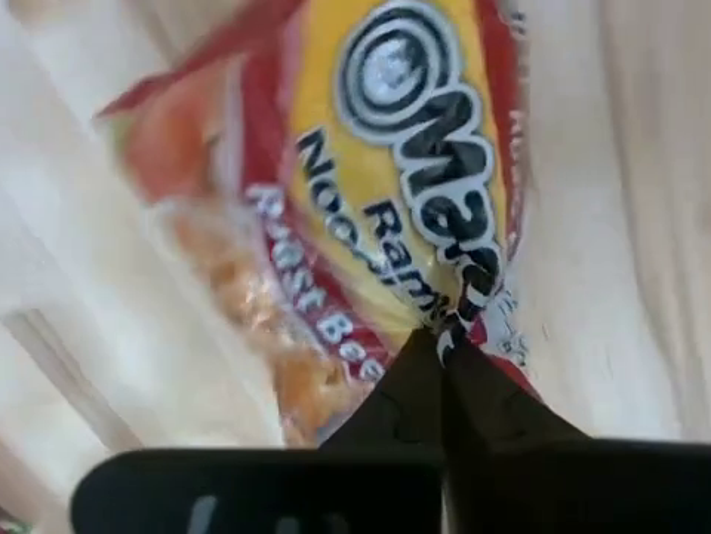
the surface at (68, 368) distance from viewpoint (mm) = 216
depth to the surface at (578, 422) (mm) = 186
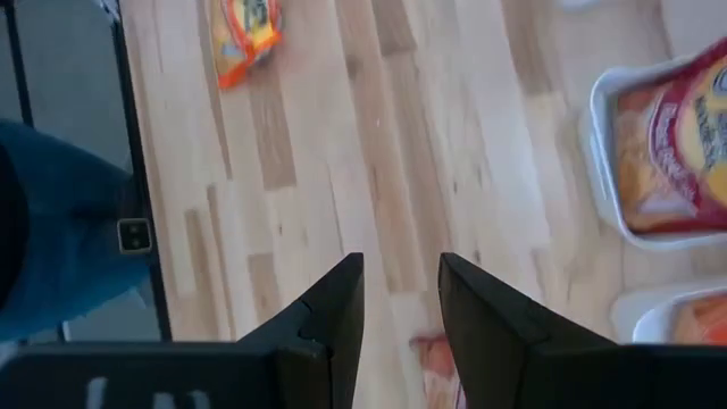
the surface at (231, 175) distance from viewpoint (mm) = 476
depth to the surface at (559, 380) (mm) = 49
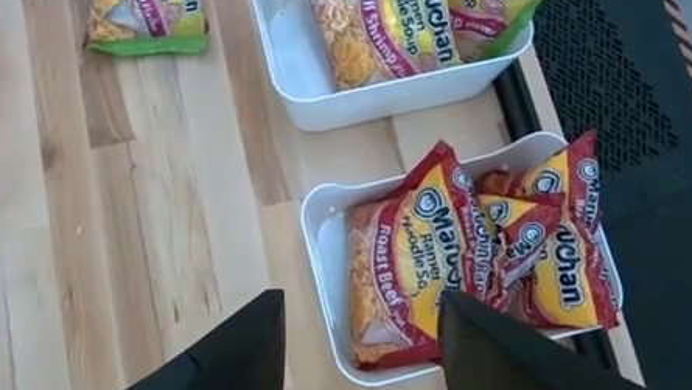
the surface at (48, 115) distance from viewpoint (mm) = 438
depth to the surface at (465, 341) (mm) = 89
